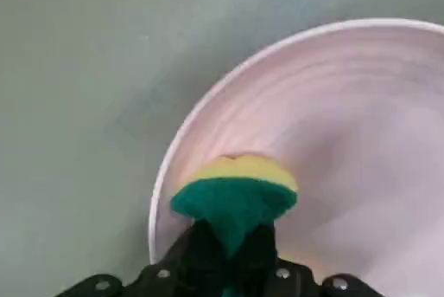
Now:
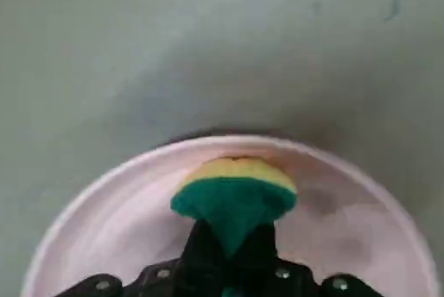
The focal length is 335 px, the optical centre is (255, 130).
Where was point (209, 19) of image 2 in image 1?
out of view
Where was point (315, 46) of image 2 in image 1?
out of view
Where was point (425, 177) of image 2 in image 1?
out of view
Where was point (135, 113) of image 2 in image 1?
[261, 9]
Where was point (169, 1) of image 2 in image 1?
out of view
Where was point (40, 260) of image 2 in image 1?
[169, 154]
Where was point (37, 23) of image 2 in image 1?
out of view
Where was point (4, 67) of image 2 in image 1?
out of view
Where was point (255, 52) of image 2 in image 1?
out of view
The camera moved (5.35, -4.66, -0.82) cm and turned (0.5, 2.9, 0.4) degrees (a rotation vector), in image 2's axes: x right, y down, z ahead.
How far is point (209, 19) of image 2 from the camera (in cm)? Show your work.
In image 1: out of view, so can't triangulate
Depth by eye ~ 15.7 cm
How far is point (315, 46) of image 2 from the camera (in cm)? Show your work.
In image 1: out of view, so can't triangulate
Depth by eye ~ 16.1 cm
